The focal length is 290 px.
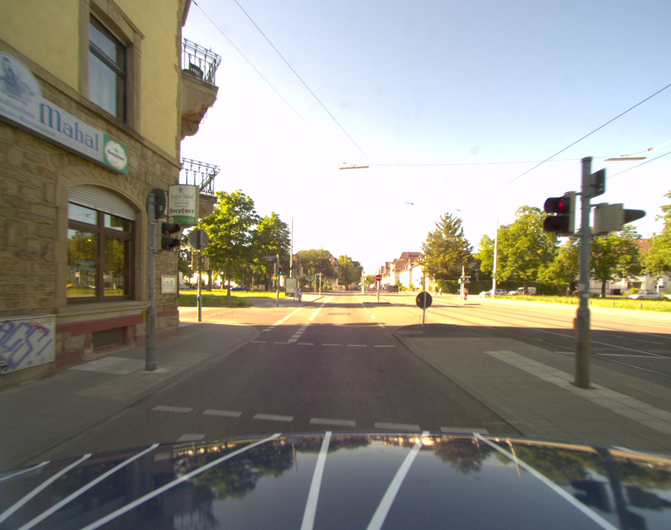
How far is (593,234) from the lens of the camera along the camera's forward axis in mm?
4170

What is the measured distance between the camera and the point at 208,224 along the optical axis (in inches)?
914

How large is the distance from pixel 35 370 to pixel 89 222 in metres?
3.30

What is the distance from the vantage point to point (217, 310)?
61.7ft

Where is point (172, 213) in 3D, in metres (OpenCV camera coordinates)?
(-4.31, -1.32, 7.62)

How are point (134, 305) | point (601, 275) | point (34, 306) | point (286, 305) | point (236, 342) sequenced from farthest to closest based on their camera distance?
1. point (601, 275)
2. point (286, 305)
3. point (236, 342)
4. point (134, 305)
5. point (34, 306)

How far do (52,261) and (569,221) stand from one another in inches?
324

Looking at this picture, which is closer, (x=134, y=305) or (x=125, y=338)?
(x=125, y=338)

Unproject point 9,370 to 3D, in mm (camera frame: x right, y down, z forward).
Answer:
(-4699, 1517, 3920)

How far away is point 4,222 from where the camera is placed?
170 inches

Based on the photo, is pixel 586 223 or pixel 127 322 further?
pixel 127 322

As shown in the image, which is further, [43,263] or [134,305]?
[134,305]

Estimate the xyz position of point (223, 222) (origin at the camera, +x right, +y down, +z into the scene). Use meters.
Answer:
(-9.62, -3.58, 24.80)

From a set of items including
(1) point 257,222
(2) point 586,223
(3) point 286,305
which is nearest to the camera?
(2) point 586,223

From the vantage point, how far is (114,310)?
612 centimetres

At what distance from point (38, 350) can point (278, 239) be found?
43.7 m

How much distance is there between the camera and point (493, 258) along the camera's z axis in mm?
43441

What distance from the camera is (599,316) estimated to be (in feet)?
56.5

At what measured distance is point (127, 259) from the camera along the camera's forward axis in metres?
6.91

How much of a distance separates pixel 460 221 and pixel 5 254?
218 ft

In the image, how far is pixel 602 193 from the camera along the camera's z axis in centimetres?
405

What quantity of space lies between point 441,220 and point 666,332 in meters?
53.8

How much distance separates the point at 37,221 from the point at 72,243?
1106 mm
